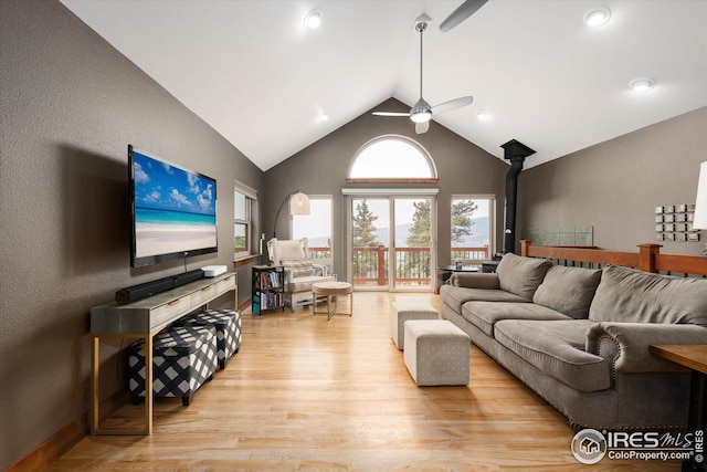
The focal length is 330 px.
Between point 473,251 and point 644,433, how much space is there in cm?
466

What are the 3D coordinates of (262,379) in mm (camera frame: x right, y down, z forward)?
(-722, 1137, 2596)

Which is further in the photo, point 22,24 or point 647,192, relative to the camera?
point 647,192

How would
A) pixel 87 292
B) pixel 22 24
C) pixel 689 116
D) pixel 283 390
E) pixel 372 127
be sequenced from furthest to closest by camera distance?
pixel 372 127 > pixel 689 116 > pixel 283 390 > pixel 87 292 > pixel 22 24

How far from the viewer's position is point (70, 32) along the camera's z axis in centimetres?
180

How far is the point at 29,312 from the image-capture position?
158 centimetres

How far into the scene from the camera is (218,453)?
175cm

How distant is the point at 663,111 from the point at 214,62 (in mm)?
4463

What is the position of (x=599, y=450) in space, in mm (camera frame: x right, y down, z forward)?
(1330, 1160, 1774)

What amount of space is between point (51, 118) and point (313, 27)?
2.20 metres

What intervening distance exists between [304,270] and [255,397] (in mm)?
2899

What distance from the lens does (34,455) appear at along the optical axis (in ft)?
5.21

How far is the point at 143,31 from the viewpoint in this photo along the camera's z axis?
2.16 meters

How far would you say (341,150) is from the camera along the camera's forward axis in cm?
622

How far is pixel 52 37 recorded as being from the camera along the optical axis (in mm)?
1688

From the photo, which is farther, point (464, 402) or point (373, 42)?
point (373, 42)

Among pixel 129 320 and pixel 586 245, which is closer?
pixel 129 320

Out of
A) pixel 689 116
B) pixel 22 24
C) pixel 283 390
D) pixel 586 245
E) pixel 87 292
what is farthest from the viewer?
pixel 586 245

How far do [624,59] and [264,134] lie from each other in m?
4.13

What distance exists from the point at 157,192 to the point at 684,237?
479 centimetres

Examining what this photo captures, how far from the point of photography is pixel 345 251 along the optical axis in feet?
20.6

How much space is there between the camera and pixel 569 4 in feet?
9.23

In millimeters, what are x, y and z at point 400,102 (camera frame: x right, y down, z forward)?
(897, -2555, 6266)
